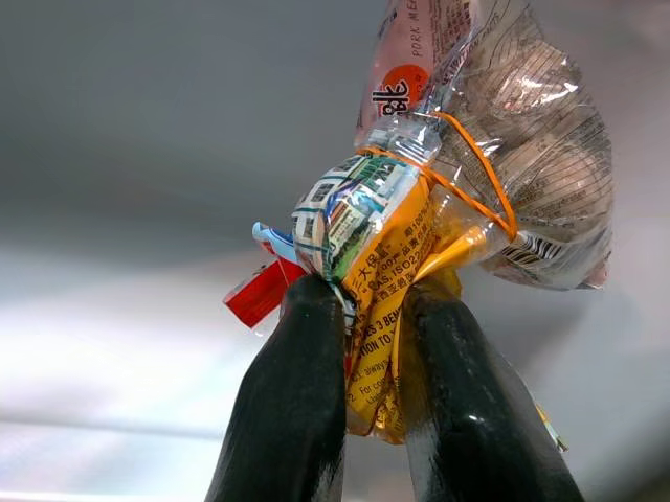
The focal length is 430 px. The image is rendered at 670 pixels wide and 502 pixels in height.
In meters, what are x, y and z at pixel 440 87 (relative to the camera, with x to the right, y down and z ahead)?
(0.024, -0.036, 0.094)

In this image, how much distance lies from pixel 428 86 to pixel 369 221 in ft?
0.136

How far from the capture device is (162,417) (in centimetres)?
16.1

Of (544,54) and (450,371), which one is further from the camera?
(544,54)

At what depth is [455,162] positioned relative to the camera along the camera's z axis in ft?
0.292

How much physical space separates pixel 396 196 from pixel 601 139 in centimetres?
5.2

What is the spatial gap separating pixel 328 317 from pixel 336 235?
15 mm

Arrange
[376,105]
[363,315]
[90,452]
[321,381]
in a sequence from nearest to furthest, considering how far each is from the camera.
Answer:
[321,381] < [363,315] < [376,105] < [90,452]

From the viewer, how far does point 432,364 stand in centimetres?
6.7

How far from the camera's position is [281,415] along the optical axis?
59 mm

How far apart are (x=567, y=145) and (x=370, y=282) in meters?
0.054

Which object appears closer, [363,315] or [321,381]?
[321,381]

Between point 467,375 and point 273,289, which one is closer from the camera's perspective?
point 467,375

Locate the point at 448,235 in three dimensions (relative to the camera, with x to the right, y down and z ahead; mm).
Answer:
(24, -2, 89)

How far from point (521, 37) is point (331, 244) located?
0.065 m

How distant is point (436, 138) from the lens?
9.0 cm

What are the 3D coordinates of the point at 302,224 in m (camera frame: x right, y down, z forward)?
(-0.006, -0.004, 0.085)

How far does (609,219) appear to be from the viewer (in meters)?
0.096

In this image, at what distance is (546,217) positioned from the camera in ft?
0.303

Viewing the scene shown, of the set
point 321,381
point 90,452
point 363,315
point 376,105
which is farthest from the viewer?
point 90,452

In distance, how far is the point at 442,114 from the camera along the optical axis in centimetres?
9.1

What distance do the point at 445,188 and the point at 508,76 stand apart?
29mm

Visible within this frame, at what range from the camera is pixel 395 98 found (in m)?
0.107
